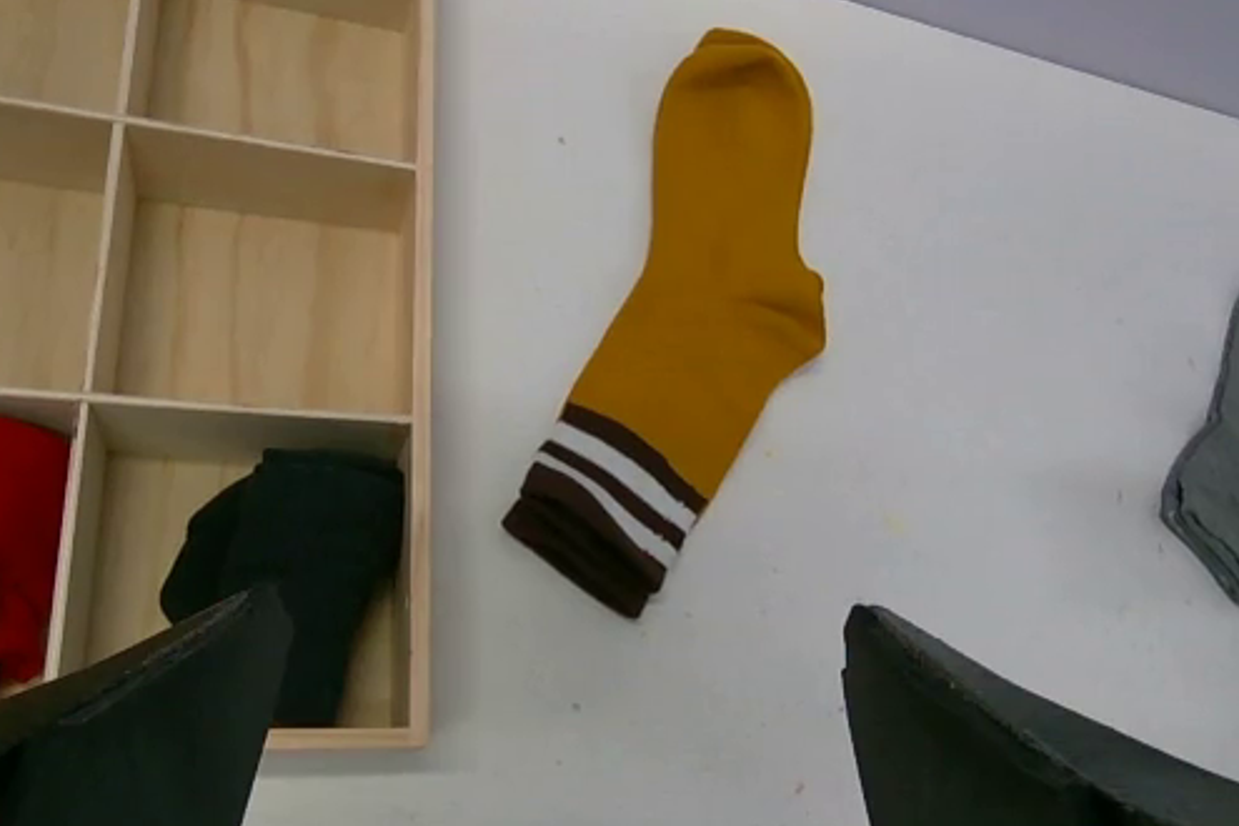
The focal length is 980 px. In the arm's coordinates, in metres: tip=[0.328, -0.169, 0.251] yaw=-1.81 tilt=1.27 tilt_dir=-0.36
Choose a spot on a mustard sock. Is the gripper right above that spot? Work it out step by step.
Mustard sock: at (722, 316)
Spot straight below the gripper: (352, 769)
Gap right in the image ≈ 0.146 m
Gap up in the image ≈ 0.212 m
Image right, in the arm's axes = (cos(yaw), sin(yaw)) = (cos(-1.81), sin(-1.81)) = (-0.237, -0.972)
Image up, in the arm's axes = (-sin(yaw), cos(yaw)) = (0.972, -0.237)
Move = gap right · image right + gap up · image up = 0.146 · (-0.237, -0.972) + 0.212 · (0.972, -0.237) = (0.171, -0.192) m
New position = tip + move = (0.328, -0.169) + (0.171, -0.192) = (0.499, -0.361) m
Distance to move = √(0.171² + (-0.192)²) = 0.257 m
Lined up (within 0.02 m)? 0.257 ≥ 0.02, so no
